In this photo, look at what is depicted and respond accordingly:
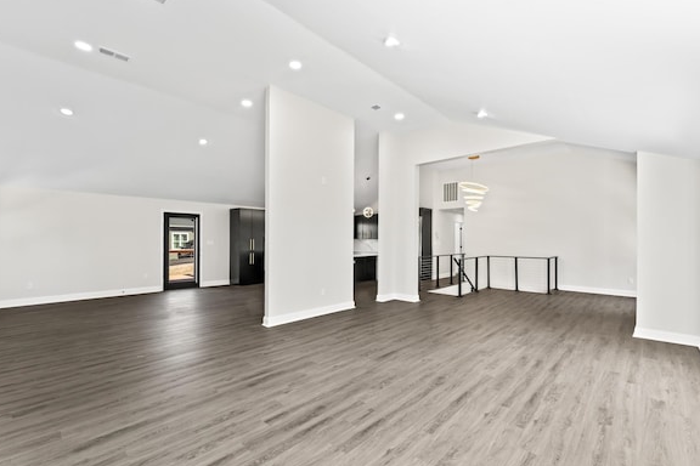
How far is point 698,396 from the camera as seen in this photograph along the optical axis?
2.76 meters

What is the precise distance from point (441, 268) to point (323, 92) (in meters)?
7.51

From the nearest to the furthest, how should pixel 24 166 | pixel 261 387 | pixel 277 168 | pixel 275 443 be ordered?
pixel 275 443
pixel 261 387
pixel 277 168
pixel 24 166

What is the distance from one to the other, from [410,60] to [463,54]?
1.82 ft

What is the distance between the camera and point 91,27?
3.55 metres

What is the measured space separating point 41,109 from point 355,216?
8165 millimetres

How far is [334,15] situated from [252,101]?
339cm

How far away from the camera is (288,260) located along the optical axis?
5218 mm

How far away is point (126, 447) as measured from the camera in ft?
6.78

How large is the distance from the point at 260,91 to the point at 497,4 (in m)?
4.11

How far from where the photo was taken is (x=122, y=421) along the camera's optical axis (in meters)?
2.36

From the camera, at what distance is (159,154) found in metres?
6.74

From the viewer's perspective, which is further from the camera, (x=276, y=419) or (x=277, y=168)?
(x=277, y=168)

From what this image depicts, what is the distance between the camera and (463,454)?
2015 mm

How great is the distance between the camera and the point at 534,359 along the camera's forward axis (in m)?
3.59

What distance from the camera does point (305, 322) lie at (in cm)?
519

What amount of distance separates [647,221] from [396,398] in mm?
4025

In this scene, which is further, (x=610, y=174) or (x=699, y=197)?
(x=610, y=174)

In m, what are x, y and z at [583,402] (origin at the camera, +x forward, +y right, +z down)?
(2.66, 1.81, 1.31)

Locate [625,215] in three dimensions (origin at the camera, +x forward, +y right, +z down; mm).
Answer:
(7499, 5989, -385)

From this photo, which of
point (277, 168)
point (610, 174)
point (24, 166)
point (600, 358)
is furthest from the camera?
point (610, 174)

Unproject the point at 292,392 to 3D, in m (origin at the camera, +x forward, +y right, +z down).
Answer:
(2.84, -0.47, 1.31)

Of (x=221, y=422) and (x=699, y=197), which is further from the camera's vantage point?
(x=699, y=197)
